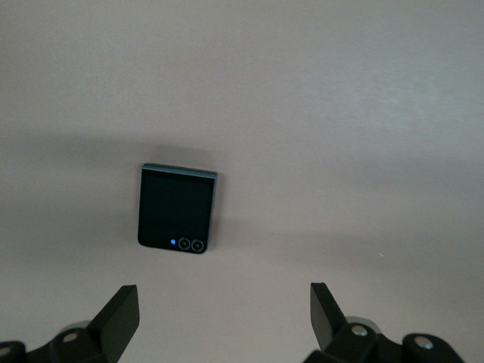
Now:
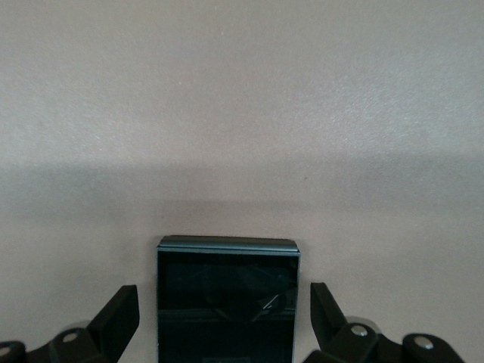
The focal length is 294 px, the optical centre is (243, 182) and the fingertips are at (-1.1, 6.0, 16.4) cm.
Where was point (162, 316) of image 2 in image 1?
[142, 207]
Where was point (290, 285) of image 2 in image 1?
[209, 194]
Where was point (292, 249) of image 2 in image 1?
[213, 175]
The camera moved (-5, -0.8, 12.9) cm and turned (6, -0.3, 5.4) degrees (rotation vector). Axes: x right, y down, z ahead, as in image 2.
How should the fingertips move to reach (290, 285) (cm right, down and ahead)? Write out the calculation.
Match in image 1: (209, 194)
Lens distortion: small
With the camera's turn undone = (209, 194) rotated by (-6, 0.3, -5.4) degrees = (213, 228)
Disparity in x = 213 − 290 = -77 px
Pixels from centre = 213 − 243 = -30 px
Depth = (focal length × move right − pixels from centre × move ahead) / disparity = (294 × (-5) − (-30) × 12.9) / (-77) = (-1470 − (-387)) / (-77) = -1083 / (-77) = 14.1 cm
Right of the camera = (x − centre x) × depth / focal length = (290 − 243) × 14.1 / 294 = 2.3 cm
Down from the camera = (y − centre y) × depth / focal length = (285 − 182) × 14.1 / 294 = 4.9 cm
Offset = (right, down, depth) − fingertips = (2.3, 4.9, 14.1) − (-1.1, 6.0, 16.4) = (3.4, -1.1, -2.3) cm
Is that point where the fingertips would close? maybe
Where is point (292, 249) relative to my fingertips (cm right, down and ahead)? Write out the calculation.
Match in image 1: (213, 175)
Lens distortion: small
With the camera's turn undone = (213, 175) rotated by (-6, 0.3, -5.4) degrees = (215, 209)
Disparity in x = 215 − 292 = -77 px
Pixels from centre = 215 − 243 = -28 px
Depth = (focal length × move right − pixels from centre × move ahead) / disparity = (294 × (-5) − (-28) × 12.9) / (-77) = (-1470 − (-361.2)) / (-77) = -1108.8 / (-77) = 14.4 cm
Right of the camera = (x − centre x) × depth / focal length = (292 − 243) × 14.4 / 294 = 2.4 cm
Down from the camera = (y − centre y) × depth / focal length = (249 − 182) × 14.4 / 294 = 3.3 cm
Offset = (right, down, depth) − fingertips = (2.4, 3.3, 14.4) − (-1.1, 6.0, 16.4) = (3.5, -2.7, -2.0) cm
Is that point where the fingertips would close? no
